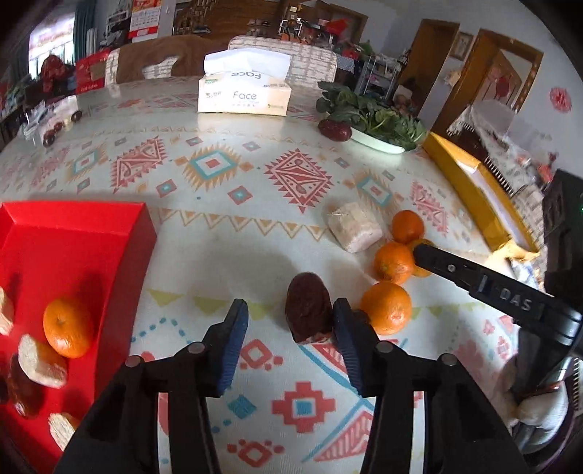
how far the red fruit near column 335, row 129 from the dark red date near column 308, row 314 I get 26.9 centimetres.
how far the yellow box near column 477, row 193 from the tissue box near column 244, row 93 I get 40.6 centimetres.
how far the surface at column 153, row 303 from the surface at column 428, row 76 I get 374.4 centimetres.
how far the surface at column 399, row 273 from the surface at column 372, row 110 I get 28.8 centimetres.
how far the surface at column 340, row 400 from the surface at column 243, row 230 I get 13.9 centimetres.
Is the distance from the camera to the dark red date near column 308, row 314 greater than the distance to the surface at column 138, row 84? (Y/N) N
